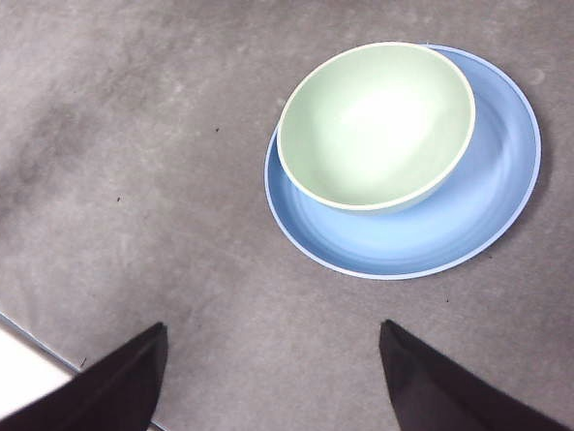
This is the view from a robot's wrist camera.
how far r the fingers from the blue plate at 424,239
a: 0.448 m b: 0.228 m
b
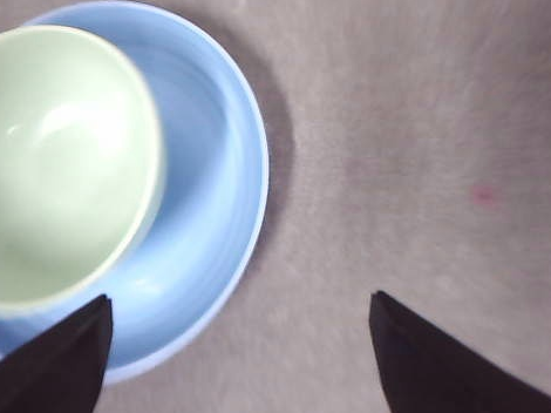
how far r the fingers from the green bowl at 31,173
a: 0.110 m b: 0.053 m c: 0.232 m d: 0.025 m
c
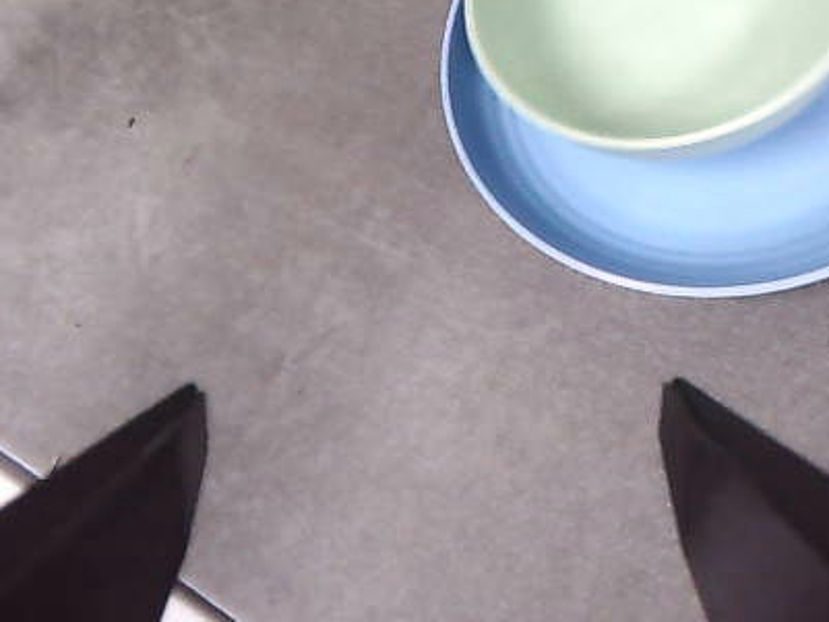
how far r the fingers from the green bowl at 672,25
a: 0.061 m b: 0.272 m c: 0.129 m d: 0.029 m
b
